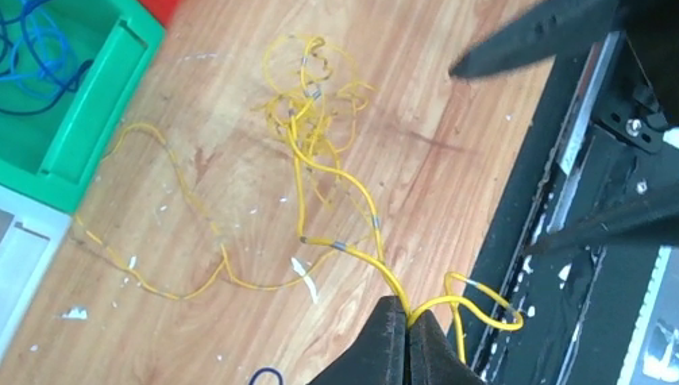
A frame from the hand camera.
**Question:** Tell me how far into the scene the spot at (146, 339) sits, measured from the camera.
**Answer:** Approximately 36.4cm.

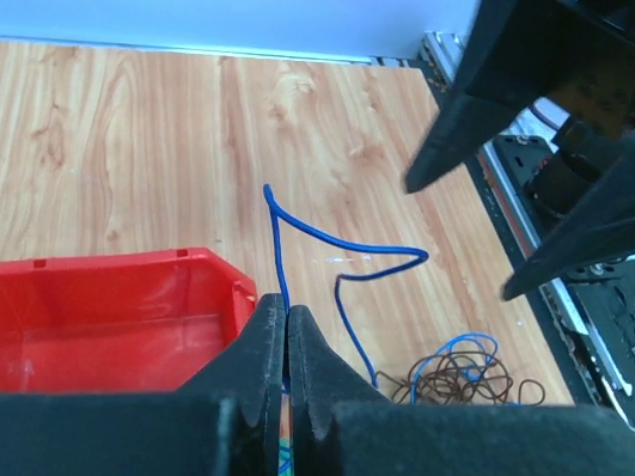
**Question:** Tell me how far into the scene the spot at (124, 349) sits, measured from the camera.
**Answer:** Approximately 36.9cm.

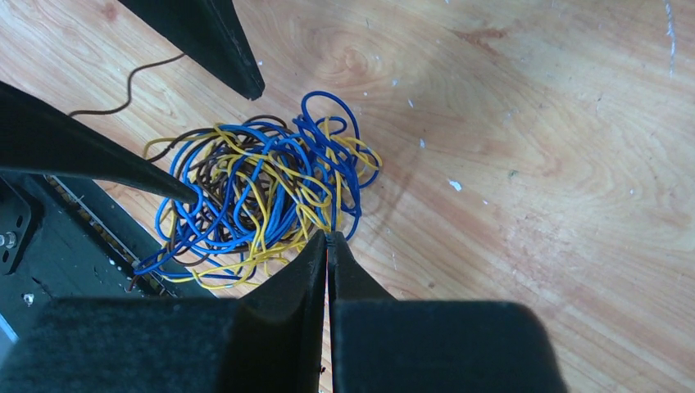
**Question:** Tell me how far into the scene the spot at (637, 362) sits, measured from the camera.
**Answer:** Approximately 14.4cm.

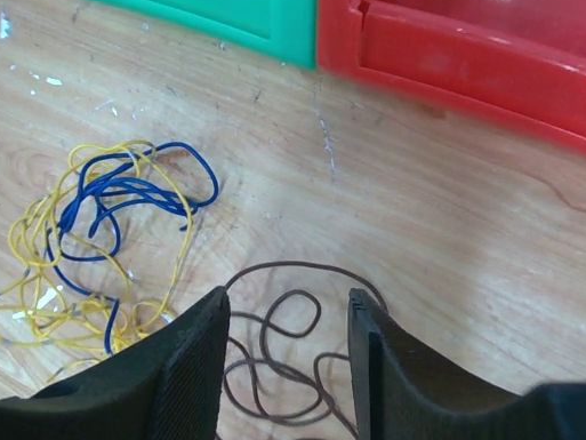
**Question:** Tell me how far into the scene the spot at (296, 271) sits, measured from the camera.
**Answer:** Approximately 19.9cm.

